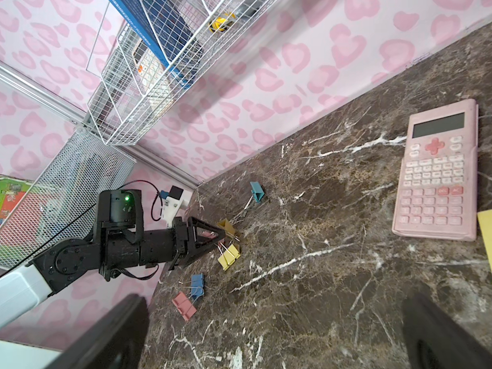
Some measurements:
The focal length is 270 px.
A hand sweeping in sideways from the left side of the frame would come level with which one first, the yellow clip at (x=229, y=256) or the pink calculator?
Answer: The yellow clip
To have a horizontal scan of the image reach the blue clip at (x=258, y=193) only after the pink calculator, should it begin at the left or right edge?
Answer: Right
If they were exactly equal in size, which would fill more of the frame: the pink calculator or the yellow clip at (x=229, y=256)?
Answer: The pink calculator
